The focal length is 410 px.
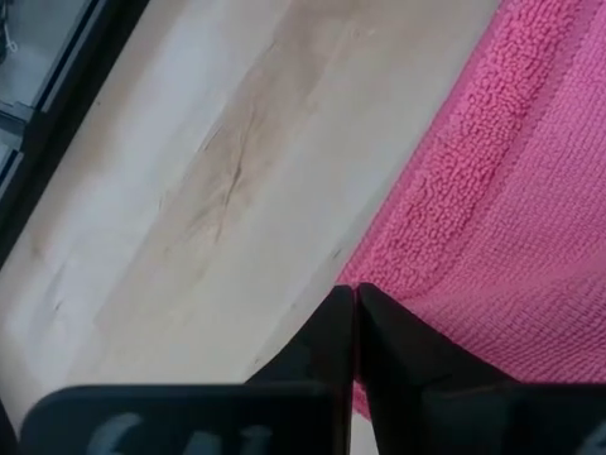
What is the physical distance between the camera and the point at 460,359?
0.209 ft

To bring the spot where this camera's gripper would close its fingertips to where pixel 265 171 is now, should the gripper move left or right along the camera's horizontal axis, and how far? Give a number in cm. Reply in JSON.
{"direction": "left", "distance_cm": 2.9}

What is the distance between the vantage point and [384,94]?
0.154 metres

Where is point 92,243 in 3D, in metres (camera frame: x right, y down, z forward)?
(-0.115, 0.009, 0.226)

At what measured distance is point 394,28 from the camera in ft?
0.511

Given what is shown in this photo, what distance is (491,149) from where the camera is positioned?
0.430 feet

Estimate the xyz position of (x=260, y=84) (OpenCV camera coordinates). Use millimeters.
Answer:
(-19, -64, 184)

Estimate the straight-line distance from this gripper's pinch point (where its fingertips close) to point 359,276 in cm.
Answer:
3.0

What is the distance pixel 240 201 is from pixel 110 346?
0.103 metres

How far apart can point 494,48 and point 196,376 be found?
0.170m

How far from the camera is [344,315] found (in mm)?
84

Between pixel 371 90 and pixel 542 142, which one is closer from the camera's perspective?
pixel 542 142

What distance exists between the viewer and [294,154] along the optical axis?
0.169 m

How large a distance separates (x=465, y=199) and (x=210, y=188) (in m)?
0.112

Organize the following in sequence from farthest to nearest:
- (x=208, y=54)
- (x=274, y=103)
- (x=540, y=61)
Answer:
(x=208, y=54) > (x=274, y=103) > (x=540, y=61)

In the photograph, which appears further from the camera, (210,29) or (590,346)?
(210,29)

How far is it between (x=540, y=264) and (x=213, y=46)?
0.569 feet

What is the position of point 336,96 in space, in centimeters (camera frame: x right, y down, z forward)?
(1.3, -5.2, 16.4)

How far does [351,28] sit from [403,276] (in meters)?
0.102

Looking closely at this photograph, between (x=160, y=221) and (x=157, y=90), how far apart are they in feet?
0.237

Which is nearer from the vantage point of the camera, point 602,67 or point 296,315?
point 602,67

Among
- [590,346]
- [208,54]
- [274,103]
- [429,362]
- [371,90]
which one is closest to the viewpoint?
[429,362]

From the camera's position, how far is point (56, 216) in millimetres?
247

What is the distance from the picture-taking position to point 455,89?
0.138 m

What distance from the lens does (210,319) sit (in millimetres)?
178

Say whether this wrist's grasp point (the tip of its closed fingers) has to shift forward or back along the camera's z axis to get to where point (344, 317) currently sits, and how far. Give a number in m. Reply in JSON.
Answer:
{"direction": "back", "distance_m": 0.027}

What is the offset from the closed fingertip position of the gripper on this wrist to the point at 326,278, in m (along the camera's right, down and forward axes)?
(-0.004, -0.001, 0.045)
